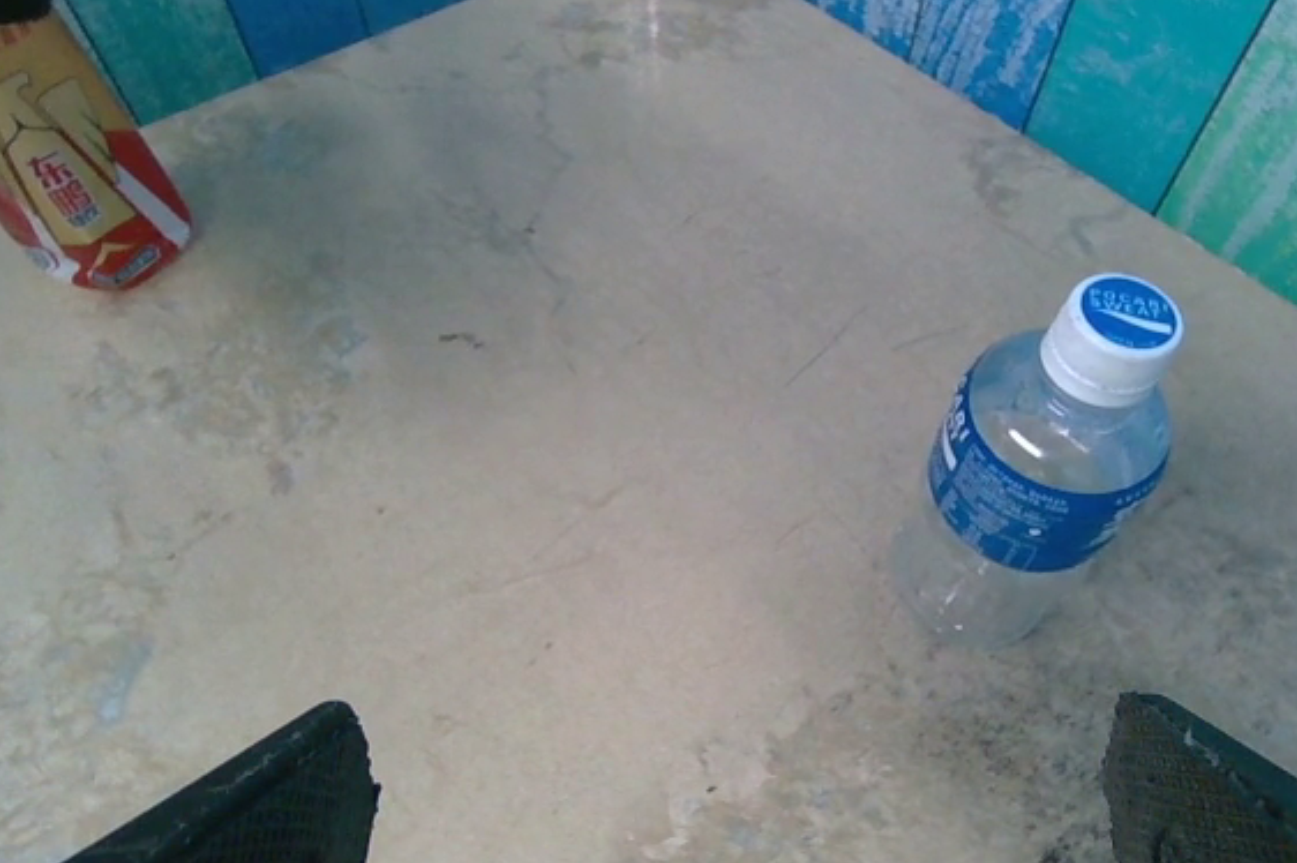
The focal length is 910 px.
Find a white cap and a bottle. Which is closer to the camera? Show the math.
White cap: pixel (1111, 340), depth: about 22.6 cm
Bottle: pixel (1051, 448), depth: about 25.2 cm
Depths: 22.6 < 25.2
Answer: white cap
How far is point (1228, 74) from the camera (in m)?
0.443
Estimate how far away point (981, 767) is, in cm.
32.0
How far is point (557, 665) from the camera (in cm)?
33.8
